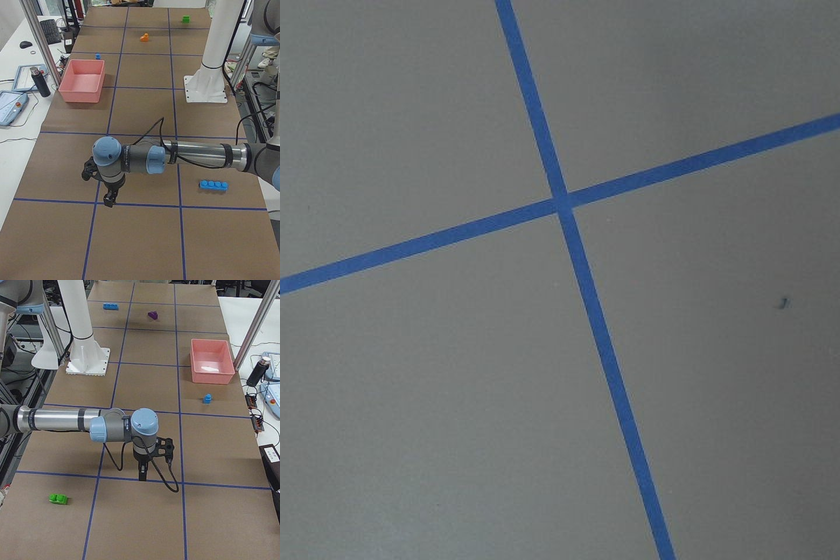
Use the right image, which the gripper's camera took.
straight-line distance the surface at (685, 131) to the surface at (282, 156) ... 10 inches
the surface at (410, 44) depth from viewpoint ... 14 inches
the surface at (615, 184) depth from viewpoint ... 14 inches
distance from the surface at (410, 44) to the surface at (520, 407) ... 10 inches
